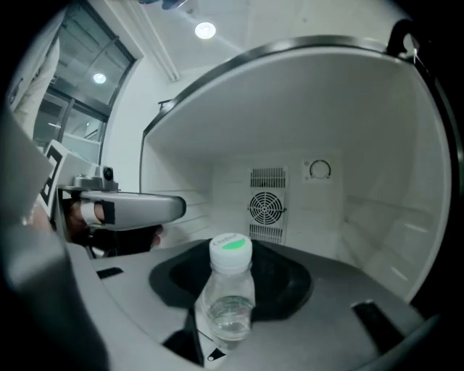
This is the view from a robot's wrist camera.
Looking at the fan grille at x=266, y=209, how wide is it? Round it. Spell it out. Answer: Eight centimetres.
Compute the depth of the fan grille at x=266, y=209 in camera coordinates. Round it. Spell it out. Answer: Twenty-five centimetres.
